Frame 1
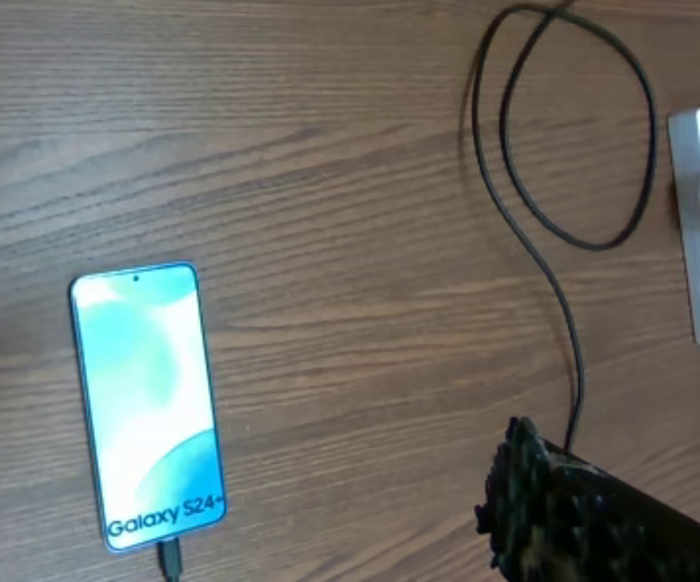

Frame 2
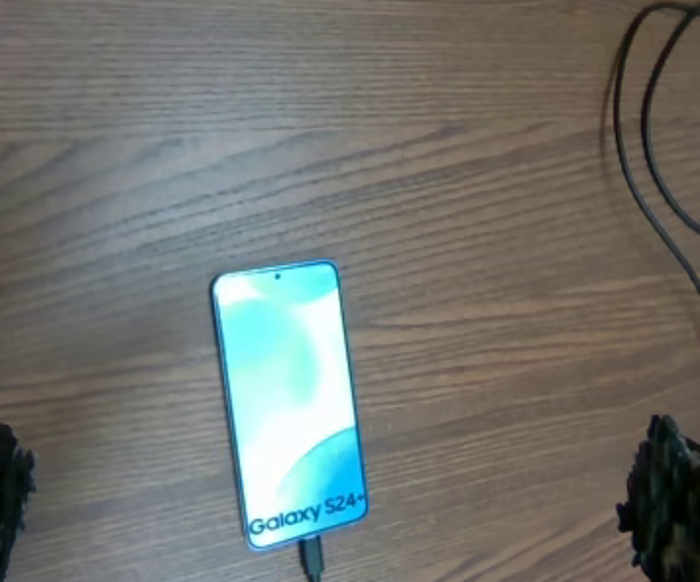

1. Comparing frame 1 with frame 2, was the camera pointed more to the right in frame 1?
yes
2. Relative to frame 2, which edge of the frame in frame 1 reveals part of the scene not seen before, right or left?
right
